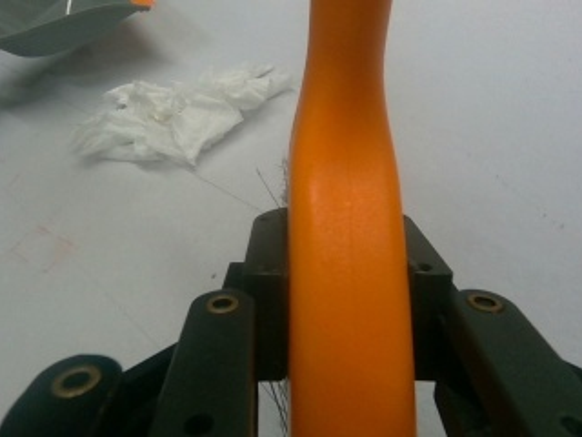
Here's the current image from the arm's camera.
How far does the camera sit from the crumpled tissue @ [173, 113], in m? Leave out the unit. 0.286
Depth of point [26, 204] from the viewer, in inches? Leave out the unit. 11.5
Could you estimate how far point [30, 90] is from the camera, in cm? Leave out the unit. 40.9
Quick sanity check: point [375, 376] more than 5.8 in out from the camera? no
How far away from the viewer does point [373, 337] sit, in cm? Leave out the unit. 6.8
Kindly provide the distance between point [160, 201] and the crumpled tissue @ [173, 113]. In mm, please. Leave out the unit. 68
